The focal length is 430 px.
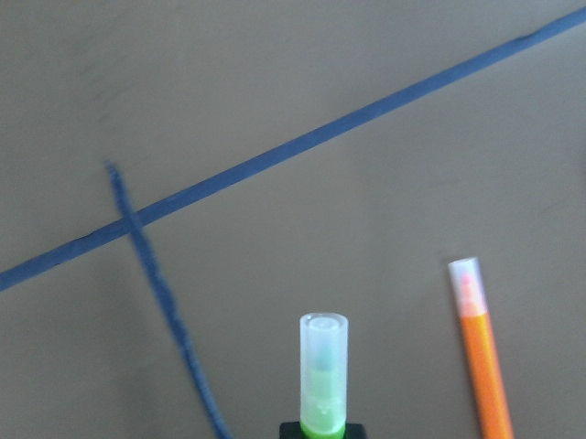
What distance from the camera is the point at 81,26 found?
27.7 centimetres

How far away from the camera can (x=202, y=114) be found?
28.6 cm

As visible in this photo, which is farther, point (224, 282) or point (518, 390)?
point (518, 390)

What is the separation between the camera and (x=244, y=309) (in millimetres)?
279

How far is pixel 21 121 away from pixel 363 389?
0.28 metres

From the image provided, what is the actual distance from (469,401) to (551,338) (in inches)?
3.14

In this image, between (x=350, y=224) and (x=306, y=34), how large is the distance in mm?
139

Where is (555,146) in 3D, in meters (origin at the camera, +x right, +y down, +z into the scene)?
(0.202, -0.058, 0.328)

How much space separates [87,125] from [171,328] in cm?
14.1

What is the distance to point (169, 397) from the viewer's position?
0.27 meters

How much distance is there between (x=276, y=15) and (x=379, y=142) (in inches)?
4.55

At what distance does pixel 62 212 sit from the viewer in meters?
0.27

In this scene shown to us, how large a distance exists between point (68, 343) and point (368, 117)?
0.810 ft

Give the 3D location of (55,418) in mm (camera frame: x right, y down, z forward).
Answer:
(-144, 119, 256)

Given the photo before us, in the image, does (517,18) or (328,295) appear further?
(517,18)

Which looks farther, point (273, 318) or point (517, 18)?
point (517, 18)

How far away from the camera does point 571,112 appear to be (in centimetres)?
33.3

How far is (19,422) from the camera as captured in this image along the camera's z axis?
0.25 metres

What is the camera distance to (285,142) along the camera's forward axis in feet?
0.96

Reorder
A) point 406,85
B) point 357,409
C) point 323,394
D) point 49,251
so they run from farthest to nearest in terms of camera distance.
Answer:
point 406,85 > point 357,409 > point 49,251 > point 323,394

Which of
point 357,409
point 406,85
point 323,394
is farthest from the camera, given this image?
point 406,85

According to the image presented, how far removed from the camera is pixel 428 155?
31.0 centimetres

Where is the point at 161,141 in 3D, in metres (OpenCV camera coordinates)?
(-0.087, -0.053, 0.280)
